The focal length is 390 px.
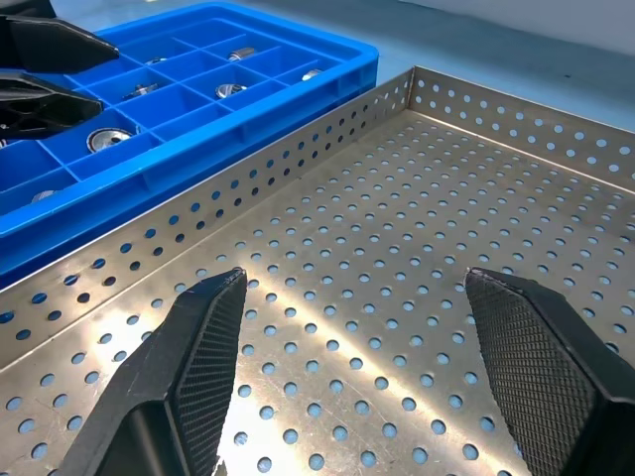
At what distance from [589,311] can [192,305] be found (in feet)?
0.77

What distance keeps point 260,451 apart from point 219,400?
0.11m

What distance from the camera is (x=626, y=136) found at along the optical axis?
0.908ft

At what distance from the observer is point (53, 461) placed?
0.542ft

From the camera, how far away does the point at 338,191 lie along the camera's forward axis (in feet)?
0.97

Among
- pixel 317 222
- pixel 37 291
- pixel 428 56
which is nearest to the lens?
pixel 37 291

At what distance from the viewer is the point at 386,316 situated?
0.715 feet

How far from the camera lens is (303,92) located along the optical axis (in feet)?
0.92

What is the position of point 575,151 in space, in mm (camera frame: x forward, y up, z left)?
(302, 67, -208)

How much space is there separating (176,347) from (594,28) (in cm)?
58.1

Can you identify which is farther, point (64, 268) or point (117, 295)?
point (117, 295)

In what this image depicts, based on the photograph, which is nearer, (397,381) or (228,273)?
(228,273)

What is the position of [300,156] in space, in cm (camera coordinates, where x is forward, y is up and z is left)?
(29.5, 6.1, 0.8)

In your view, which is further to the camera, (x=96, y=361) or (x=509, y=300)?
(x=96, y=361)

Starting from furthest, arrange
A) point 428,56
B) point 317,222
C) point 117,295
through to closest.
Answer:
point 428,56 > point 317,222 > point 117,295

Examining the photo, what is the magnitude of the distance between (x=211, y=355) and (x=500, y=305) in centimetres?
6.2

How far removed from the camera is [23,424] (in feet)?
0.58

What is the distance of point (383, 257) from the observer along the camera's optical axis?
24.9 centimetres

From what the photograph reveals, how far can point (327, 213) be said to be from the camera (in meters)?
0.28

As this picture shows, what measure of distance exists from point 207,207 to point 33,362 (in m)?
0.12

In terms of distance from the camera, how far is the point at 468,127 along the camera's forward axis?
0.35 m

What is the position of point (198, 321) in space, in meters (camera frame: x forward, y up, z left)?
(0.072, -0.016, 0.020)

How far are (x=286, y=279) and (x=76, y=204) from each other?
4.70 inches
